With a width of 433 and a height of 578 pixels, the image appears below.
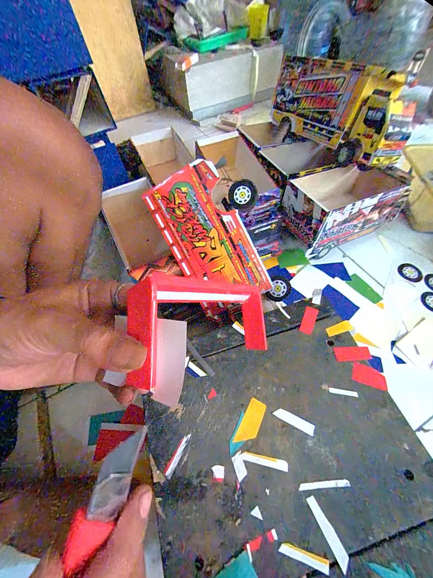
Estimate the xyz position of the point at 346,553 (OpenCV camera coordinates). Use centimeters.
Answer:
(11.2, 22.9, 19.5)

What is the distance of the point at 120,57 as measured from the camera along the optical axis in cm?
103.1

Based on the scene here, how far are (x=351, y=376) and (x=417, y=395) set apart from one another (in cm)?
27.7

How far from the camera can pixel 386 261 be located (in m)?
0.582

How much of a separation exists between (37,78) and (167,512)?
72.7 centimetres

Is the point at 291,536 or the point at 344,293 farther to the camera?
the point at 344,293

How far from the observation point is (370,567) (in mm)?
191

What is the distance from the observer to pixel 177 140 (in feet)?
2.154

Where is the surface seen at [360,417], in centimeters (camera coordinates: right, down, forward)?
(15.9, 14.1, 24.8)

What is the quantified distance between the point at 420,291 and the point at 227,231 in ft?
1.626

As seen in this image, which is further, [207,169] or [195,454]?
[207,169]

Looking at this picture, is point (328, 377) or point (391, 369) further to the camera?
point (391, 369)

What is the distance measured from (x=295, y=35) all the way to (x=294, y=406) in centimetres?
140.2

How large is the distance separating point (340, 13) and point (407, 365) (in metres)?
1.140

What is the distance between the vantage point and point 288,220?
1.746 ft

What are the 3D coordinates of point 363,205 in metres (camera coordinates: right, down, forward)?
(0.304, -0.172, 0.465)

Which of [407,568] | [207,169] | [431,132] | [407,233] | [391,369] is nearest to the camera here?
[407,568]

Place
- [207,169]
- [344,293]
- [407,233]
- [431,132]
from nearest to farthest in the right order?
[207,169]
[344,293]
[407,233]
[431,132]

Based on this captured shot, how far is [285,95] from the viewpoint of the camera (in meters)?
0.582

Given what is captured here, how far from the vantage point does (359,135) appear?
18.18 inches

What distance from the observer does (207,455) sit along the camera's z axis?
0.240m

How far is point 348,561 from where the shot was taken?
0.630 ft

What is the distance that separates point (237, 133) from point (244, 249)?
0.424 metres
